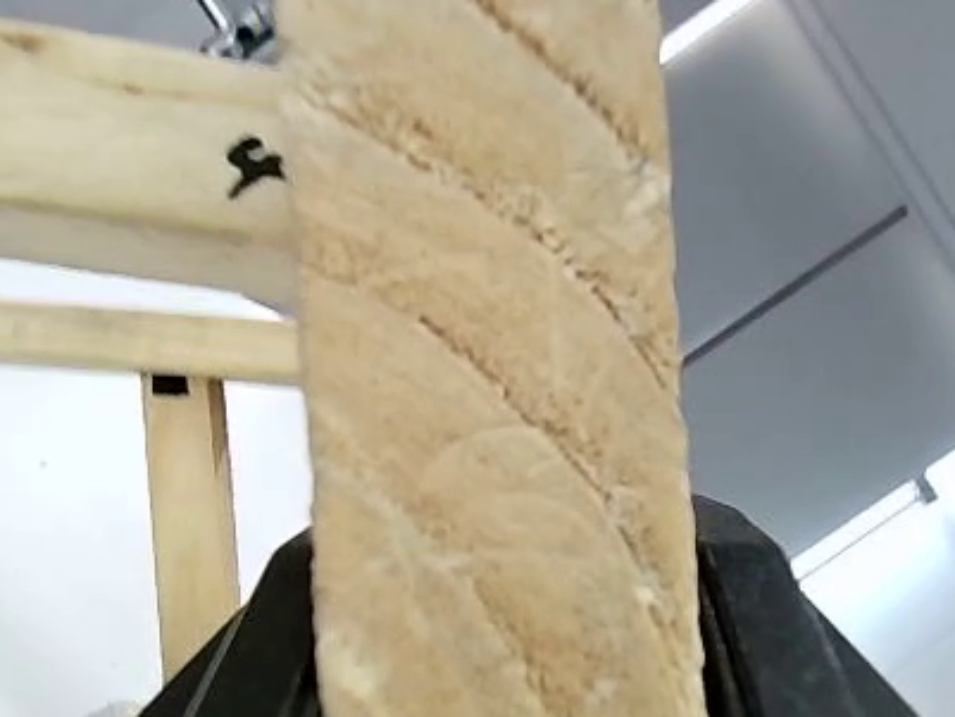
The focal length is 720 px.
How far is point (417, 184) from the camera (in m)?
0.06
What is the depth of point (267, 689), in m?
0.06
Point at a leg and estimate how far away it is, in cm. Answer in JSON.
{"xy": [22, 125], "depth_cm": 7.7}
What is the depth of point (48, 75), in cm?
7.8
